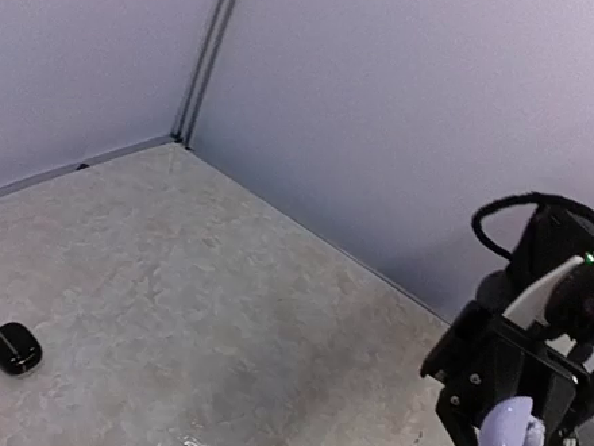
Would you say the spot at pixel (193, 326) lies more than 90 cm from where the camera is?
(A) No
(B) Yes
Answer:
A
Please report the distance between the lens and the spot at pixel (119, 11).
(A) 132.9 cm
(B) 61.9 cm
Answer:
B
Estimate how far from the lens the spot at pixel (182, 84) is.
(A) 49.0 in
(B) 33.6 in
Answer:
B
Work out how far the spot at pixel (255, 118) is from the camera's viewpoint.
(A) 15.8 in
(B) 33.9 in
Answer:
B
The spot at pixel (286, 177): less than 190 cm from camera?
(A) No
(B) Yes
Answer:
B
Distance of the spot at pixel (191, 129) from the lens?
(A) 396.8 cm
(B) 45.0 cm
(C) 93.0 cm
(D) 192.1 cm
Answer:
C
